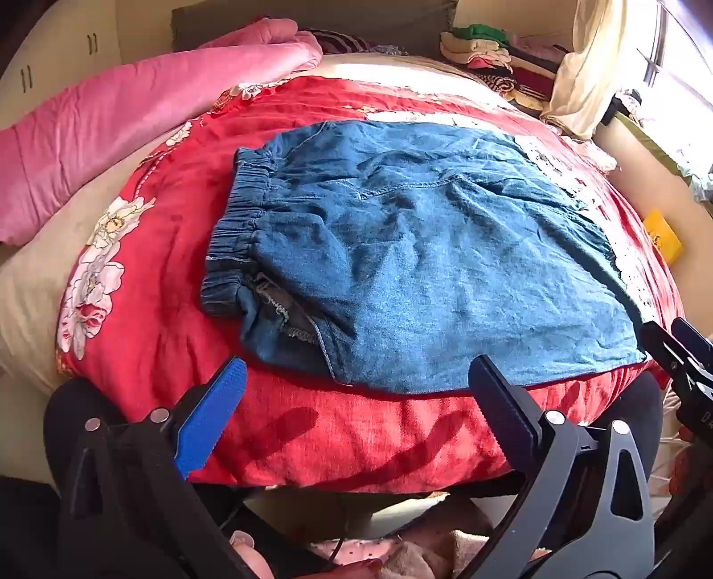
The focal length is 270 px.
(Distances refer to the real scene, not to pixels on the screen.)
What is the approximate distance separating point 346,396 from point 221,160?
1.015 feet

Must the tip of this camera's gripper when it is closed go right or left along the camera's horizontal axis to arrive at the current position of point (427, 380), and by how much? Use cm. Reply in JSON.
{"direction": "right", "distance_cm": 4.3}

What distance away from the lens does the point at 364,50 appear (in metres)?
1.26

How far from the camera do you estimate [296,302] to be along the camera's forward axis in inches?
6.22

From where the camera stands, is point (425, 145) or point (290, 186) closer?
point (290, 186)

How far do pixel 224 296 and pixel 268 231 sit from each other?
0.06 meters

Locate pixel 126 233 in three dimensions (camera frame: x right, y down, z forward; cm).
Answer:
(-23.2, -5.1, 20.2)

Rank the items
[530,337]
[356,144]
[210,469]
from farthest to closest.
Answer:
1. [356,144]
2. [530,337]
3. [210,469]

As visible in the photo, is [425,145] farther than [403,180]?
Yes

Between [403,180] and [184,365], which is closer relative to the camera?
[184,365]

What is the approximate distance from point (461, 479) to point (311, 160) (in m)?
0.33

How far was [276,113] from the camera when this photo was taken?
389 millimetres

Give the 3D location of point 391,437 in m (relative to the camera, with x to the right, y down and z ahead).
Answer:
(0.022, 0.097, 0.153)

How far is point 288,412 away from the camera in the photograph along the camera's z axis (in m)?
0.15

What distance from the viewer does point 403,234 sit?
0.20 metres

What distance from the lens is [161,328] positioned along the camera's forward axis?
0.16 metres

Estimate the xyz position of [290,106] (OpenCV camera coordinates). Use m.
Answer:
(-0.117, -0.318, 0.406)

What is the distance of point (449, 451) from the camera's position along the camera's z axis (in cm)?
15.2

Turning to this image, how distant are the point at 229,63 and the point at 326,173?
1.884 feet

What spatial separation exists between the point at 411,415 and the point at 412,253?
4.52 inches

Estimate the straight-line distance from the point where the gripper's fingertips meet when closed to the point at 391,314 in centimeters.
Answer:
4.5

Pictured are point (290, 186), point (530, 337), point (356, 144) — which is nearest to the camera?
point (530, 337)

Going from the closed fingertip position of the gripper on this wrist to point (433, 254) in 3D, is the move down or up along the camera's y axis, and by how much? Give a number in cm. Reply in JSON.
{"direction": "up", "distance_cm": 5.7}

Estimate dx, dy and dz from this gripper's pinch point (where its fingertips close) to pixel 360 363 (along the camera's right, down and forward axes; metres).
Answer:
(0.003, 0.008, 0.015)

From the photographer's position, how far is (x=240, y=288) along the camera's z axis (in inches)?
6.54

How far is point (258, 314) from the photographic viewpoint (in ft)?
0.54

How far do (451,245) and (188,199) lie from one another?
26.6 cm
